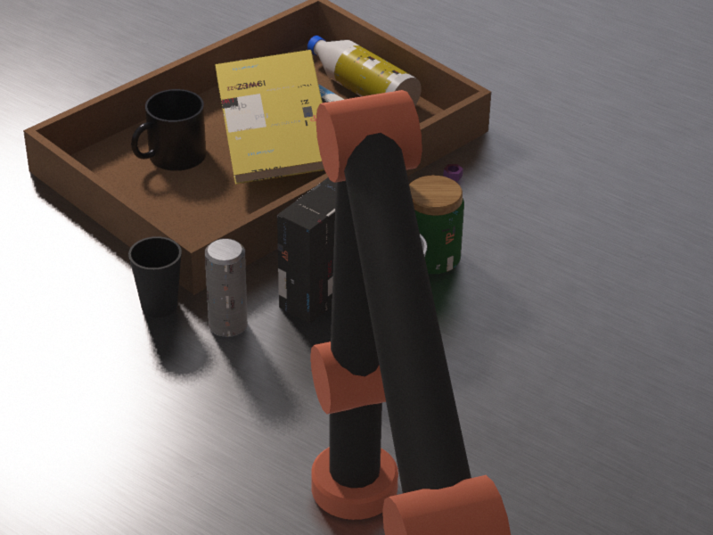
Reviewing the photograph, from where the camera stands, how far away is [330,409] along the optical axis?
1.94 metres

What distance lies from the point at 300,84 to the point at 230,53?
0.725ft

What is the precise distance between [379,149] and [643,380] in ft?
2.38

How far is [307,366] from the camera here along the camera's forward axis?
2.27 m

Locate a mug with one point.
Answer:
[173,130]

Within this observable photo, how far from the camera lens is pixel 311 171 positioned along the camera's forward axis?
8.309ft

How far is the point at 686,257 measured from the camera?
8.063 ft

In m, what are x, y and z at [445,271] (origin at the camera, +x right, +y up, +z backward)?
(0.126, -0.006, -2.414)

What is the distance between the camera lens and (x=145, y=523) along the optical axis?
2.04m

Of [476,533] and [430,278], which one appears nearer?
[476,533]

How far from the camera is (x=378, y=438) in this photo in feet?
6.62

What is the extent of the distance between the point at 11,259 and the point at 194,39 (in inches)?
25.18

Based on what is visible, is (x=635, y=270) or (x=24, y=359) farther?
(x=635, y=270)

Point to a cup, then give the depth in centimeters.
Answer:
[156,275], 227.9 centimeters

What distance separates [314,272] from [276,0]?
87.3 centimetres

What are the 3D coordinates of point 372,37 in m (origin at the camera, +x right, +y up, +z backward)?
(0.027, 0.378, -2.794)

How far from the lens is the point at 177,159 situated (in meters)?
2.59

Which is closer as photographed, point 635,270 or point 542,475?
point 542,475

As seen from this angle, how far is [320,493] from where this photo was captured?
204.9 centimetres
